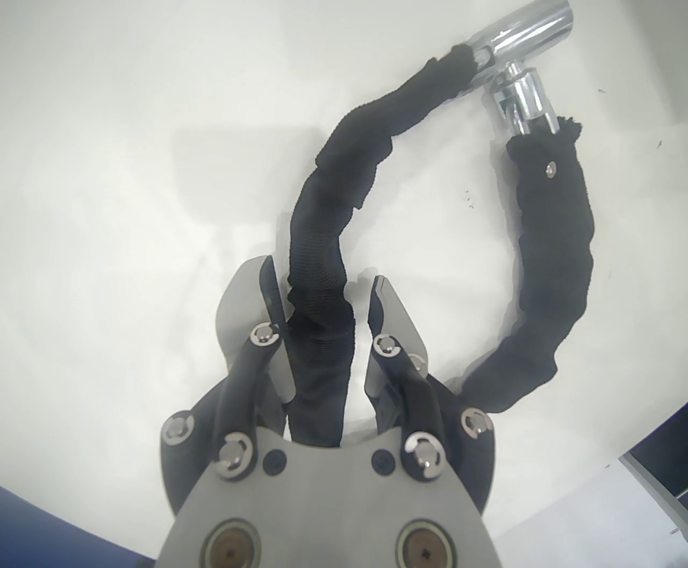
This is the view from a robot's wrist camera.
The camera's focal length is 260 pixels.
What's the camera depth reading for the lock near (553,231)? Use cm. Leave out the unit.
Answer: 11.1
If you stretched a string from pixel (611,297) straight to the lock near (553,231), how long would it be? Use cm. Leave out the unit.
Answer: 8.0
Can you tell how far pixel (611,297) is from the camera? Use cm. Leave out the unit.
Answer: 14.2
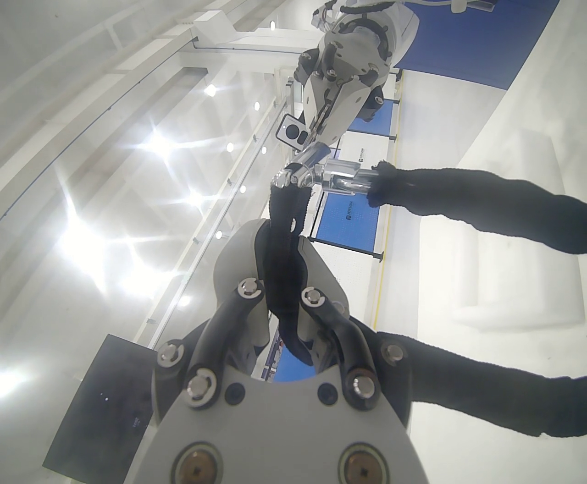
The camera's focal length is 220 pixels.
What's the camera depth reading for pixel (194,70)? Use cm. Leave out the unit.
Answer: 449.8
If you stretched a string from pixel (217,107) straight to pixel (257,19), how long would it be? Use cm. Leave out the unit.
Answer: 213.2
Can you tell how far pixel (81,181) is from the camera? Use cm. Leave out the unit.
Answer: 355.3
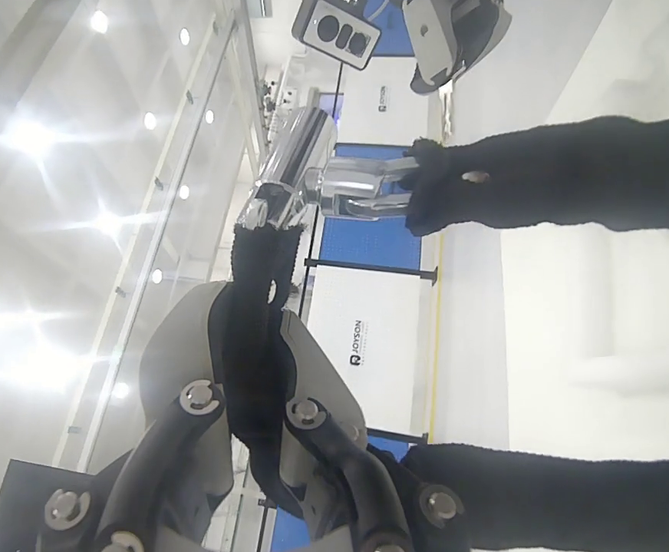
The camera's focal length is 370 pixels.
What's the camera depth reading for the lock near (295,151)? Use cm. Leave out the unit.
Answer: 11.6
If you stretched a string from pixel (1,299) straight to pixel (532,25), how long would it be? Use cm. Leave out the unit.
Answer: 464.5
Can you tell how far pixel (1,299) is from the camera? Use cm. Leave out the unit.
Answer: 297.2
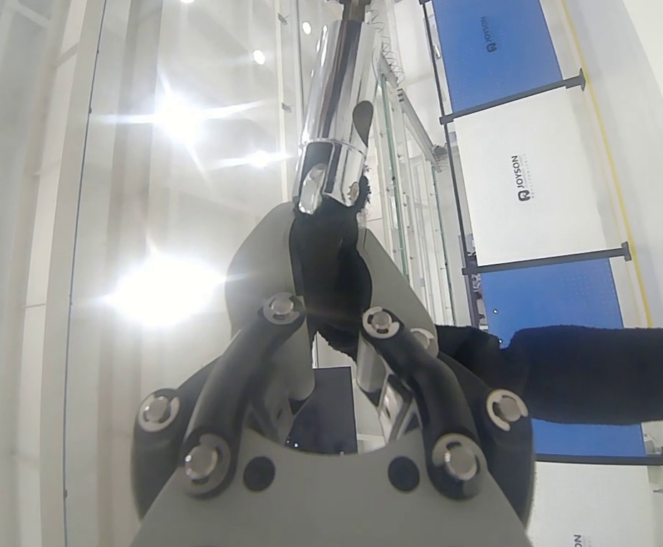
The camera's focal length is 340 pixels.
What's the camera depth reading for pixel (144,430)? Use cm. Leave out the unit.
Answer: 7.2
If you stretched a string from pixel (50,3) straight to pixel (508,164), how long would it be? Use cm. Leave out the unit.
Answer: 582.7
Can you tell how far pixel (315,422) is from the camera? Use cm. Leave out the unit.
Answer: 342.6
